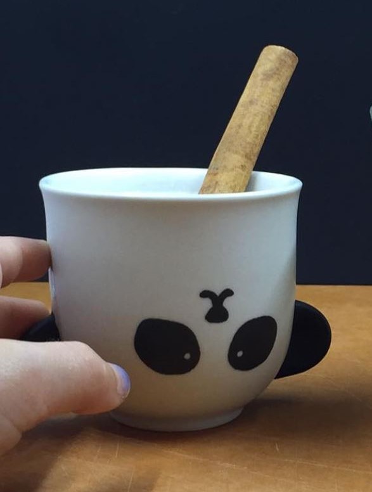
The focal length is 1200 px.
For a 0.1 m opening, is the white ceramic mug narrow enough? Answer yes or no. Yes.
what depth is the mug rim at Roughly 0.375 m.
Check the length of the mug rim. Roughly 0.086 m.
